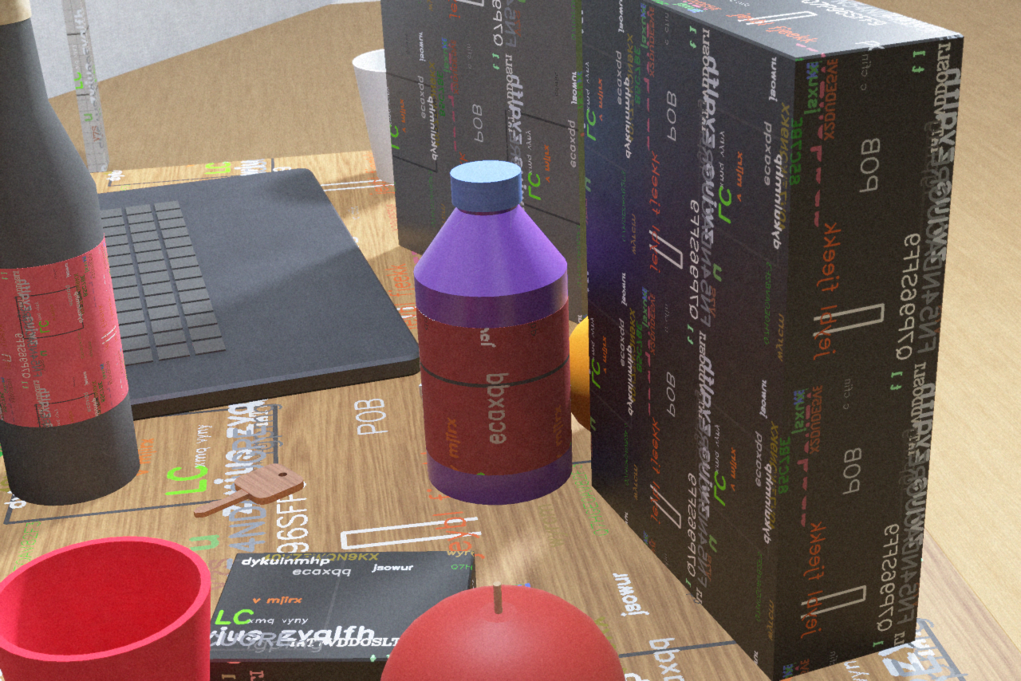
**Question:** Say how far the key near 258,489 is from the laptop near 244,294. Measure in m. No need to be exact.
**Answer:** about 0.22 m

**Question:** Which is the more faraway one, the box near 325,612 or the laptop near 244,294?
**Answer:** the laptop

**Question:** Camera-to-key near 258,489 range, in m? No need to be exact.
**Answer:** about 0.69 m

